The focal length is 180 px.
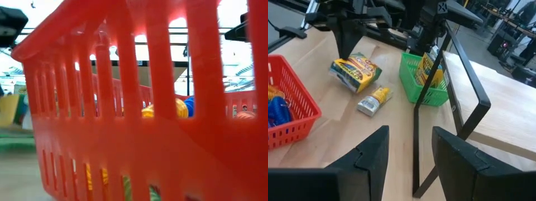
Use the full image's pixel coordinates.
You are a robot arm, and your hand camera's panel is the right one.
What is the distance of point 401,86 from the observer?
0.467m

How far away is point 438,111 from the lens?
17.48 inches

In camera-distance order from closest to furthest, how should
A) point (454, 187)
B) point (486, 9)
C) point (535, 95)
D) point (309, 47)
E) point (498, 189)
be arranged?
point (498, 189)
point (454, 187)
point (535, 95)
point (309, 47)
point (486, 9)

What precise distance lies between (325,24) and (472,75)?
33.1 cm

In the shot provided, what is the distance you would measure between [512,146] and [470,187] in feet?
0.472

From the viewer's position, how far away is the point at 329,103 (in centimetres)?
33.2

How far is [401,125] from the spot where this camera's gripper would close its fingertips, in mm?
252

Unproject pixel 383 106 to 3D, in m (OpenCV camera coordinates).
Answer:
(-0.039, 0.014, 0.380)

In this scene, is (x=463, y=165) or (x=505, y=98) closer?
(x=463, y=165)

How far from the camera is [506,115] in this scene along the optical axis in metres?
0.217

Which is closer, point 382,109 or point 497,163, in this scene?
point 497,163

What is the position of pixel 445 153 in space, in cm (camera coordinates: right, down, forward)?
(2.0, 2.5, 8.4)

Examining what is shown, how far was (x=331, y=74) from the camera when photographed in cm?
36.3

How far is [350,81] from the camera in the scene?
1.165 ft

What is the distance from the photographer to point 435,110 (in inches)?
17.39

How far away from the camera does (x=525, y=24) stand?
415.7cm

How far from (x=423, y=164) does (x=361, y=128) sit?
0.124 m

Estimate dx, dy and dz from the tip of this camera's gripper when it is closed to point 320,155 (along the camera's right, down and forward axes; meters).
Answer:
(-0.123, 0.060, 0.142)

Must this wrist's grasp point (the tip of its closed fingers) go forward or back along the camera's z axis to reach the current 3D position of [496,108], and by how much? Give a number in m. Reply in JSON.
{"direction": "forward", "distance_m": 0.114}

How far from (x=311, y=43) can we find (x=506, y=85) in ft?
1.504

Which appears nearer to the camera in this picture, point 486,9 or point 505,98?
point 505,98

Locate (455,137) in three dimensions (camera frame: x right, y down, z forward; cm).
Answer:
(2.6, 1.8, 8.8)

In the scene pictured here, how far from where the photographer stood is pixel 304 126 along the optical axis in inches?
9.31

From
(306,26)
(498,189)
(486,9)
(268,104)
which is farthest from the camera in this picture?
(486,9)

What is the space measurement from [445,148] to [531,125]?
19.7 centimetres

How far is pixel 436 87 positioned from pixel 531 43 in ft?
15.132

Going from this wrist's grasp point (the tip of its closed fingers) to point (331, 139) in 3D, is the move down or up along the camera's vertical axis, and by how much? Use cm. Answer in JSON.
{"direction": "down", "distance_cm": 4.1}
